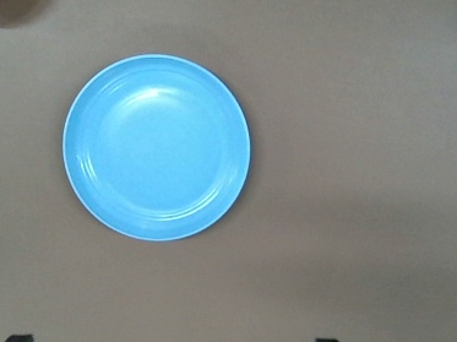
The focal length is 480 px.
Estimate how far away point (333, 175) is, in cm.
52.8
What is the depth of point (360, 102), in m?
0.513
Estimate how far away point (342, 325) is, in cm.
56.1
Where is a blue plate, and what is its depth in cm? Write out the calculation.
Location: (156, 141)
Opposite edges: (90, 81), (222, 214)
Size in the image = sqrt((222 - 90)**2 + (214 - 81)**2) = 187 px
Physical size ~ 19.9 cm
Distance from the camera = focal length * physical size / size in the image = 480 * 19.9 / 187 = 51.1 cm
